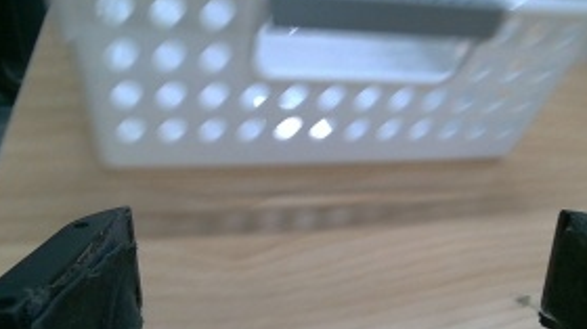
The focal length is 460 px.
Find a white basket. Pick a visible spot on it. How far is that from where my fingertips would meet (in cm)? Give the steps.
Where the fingertips would meet: at (334, 252), depth ≈ 11.4 cm
White basket: at (261, 68), depth ≈ 16.0 cm
Forward = object depth − fingertip depth = 16.0 − 11.4 = 4.6 cm
Right of the fingertips ≈ -2.2 cm
Down from the fingertips ≈ -6.2 cm
Total distance = √(forward² + right² + down²) = √(4.6² + (-2.2)² + (-6.2)²) = 8.0 cm
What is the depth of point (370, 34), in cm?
14.8
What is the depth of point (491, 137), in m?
0.214
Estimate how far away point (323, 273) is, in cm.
16.6
